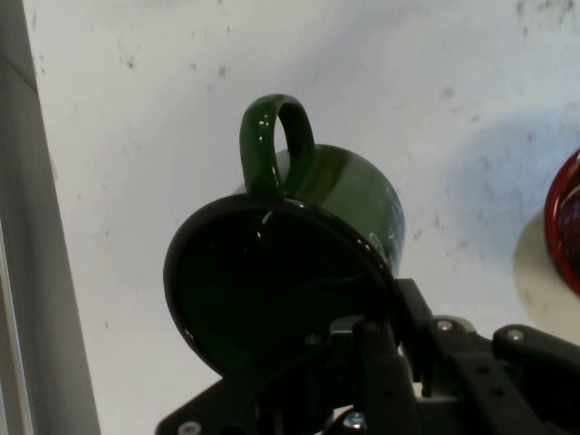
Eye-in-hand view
> Would point (382, 288) be more than 8.4 cm from the camera in this shot?
A. Yes
B. No
A. Yes
> From this vantage point, how far off is point (483, 30)?
A. 37.2 cm
B. 55.5 cm
C. 82.9 cm
A. 37.2 cm
> depth check: point (122, 133) vs the green mug at (281, 272), which is farther
A. point (122, 133)
B. the green mug at (281, 272)
A. point (122, 133)
> Relative to the camera, is point (138, 103) nearer than point (379, 331)?
A. Yes
B. No
B. No
> What's the distance to point (128, 135) from the camera position?
A. 235.1 cm
B. 137.5 cm
C. 80.5 cm
D. 47.1 cm
D. 47.1 cm
> Depth of point (138, 28) from the viewer?
A. 47.9 cm
B. 26.2 cm
C. 14.3 cm
A. 47.9 cm
> How far does the green mug at (281, 272) sit from point (379, 331)?
A. 5.0 cm
B. 9.9 cm
C. 19.6 cm
B. 9.9 cm
